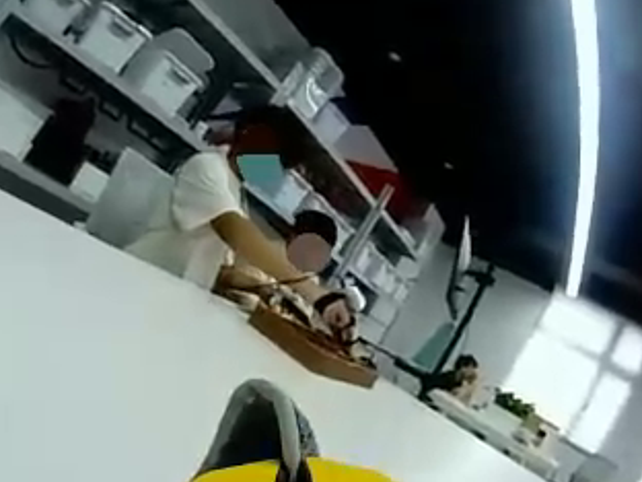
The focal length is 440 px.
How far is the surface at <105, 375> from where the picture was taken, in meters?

Maybe 0.313 m.

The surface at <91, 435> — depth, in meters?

I'd say 0.221 m.

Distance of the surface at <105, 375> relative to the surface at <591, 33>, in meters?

That's roughly 2.198 m.

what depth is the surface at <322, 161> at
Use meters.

Close to 3.238 m.

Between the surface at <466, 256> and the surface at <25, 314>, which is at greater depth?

The surface at <466, 256> lies farther out.

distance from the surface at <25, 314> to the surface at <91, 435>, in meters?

It comes to 0.156 m.

